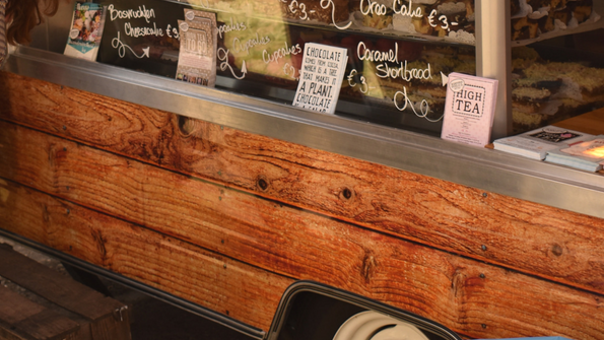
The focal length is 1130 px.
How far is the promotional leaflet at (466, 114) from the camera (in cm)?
270.9
